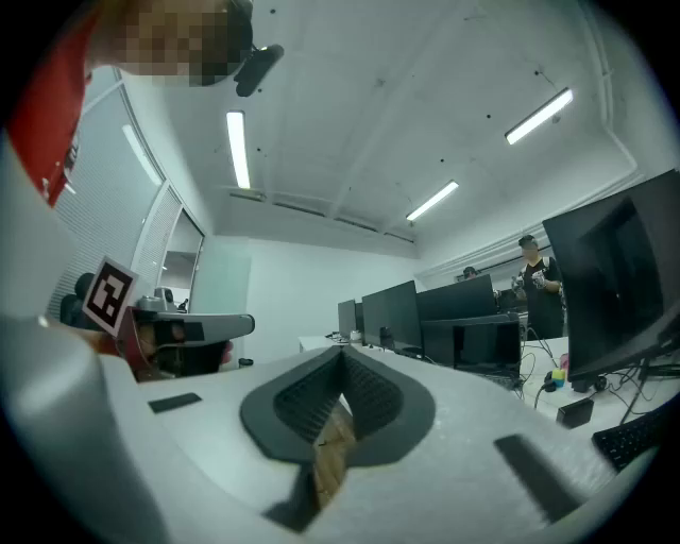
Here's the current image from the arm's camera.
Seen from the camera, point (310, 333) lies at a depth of 3.04 meters.
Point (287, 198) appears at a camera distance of 3.69 meters.
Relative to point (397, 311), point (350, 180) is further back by 2.03 meters.
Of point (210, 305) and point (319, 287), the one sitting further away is point (319, 287).
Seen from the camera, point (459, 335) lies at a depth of 0.63 meters.
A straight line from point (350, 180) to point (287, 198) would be 1.72 meters long.
